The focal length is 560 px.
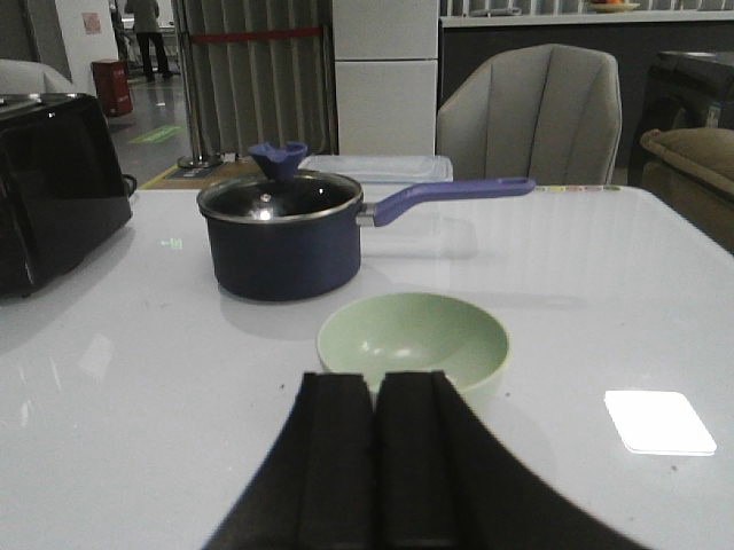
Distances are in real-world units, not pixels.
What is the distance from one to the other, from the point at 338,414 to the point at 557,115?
1.55 metres

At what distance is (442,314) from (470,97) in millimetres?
1233

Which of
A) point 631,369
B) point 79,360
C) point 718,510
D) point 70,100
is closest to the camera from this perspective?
point 718,510

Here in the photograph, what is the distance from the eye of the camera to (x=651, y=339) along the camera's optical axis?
496 millimetres

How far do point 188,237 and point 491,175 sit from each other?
1.09m

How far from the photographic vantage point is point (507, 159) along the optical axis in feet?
5.26

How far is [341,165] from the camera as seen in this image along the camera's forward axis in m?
0.77

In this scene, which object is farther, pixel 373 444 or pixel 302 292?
pixel 302 292

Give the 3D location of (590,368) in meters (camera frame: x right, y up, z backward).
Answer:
(0.184, -0.087, -0.460)

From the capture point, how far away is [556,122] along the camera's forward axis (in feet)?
4.93

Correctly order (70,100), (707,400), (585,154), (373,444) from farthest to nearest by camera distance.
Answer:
(585,154), (70,100), (707,400), (373,444)

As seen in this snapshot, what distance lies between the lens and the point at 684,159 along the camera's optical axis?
149.0 cm

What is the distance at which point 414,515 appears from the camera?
0.08 metres

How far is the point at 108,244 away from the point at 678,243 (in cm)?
70.7

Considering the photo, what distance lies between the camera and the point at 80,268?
0.66 meters

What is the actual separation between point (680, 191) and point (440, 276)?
3.862 ft

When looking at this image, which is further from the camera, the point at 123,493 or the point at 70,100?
the point at 70,100

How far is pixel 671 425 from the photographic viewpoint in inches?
15.58

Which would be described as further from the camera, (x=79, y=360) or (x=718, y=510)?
(x=79, y=360)

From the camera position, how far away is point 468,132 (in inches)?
62.04

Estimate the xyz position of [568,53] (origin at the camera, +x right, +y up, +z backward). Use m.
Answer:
(0.535, 0.545, -1.487)

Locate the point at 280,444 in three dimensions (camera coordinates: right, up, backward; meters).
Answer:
(-0.013, -0.030, -0.092)

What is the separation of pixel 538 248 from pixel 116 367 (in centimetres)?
48.1
